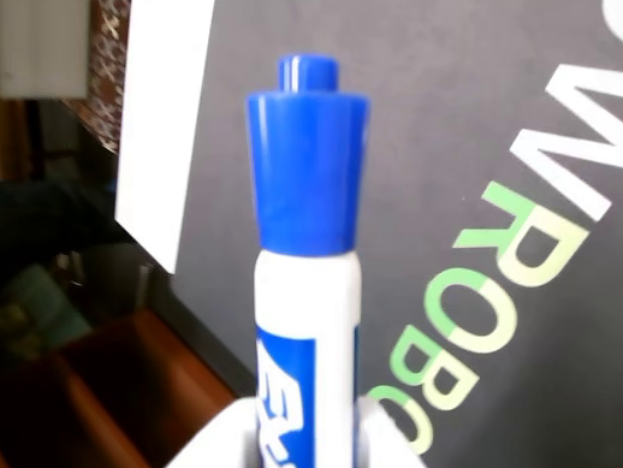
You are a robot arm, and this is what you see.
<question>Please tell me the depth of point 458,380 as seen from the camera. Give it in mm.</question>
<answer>198</answer>
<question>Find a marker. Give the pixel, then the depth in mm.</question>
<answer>308,290, 72 millimetres</answer>
